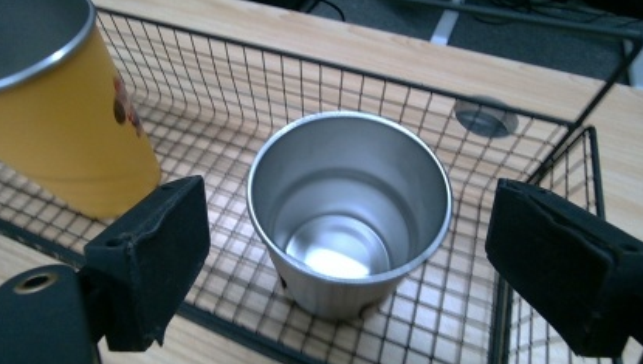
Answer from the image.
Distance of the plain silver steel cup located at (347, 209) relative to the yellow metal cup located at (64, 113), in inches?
approximately 5.9 in
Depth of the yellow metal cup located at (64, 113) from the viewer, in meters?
approximately 0.147 m
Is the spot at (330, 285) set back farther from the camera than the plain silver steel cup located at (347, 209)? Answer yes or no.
no
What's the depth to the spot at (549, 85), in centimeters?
approximately 29.4 cm
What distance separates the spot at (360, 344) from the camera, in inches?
approximately 6.9 in
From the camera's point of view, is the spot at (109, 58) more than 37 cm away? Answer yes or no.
no
